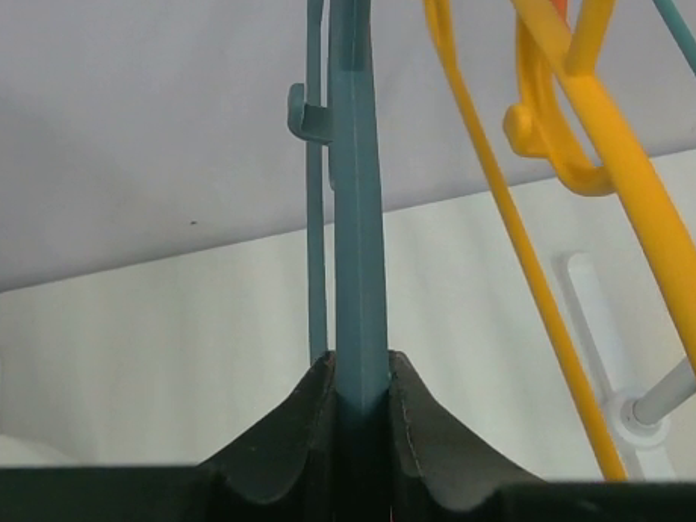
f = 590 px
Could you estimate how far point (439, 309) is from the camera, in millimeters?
Judging by eye, point (439, 309) is 635 millimeters from the camera.
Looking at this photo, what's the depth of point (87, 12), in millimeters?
Point (87, 12) lies at roughly 431 millimeters from the camera.
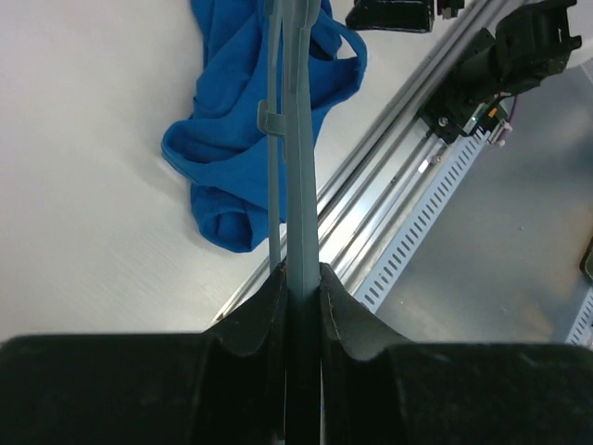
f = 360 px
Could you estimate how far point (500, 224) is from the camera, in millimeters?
Judging by eye, point (500, 224) is 552 millimeters from the camera.
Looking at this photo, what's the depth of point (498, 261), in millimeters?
Point (498, 261) lies at roughly 548 millimeters from the camera.
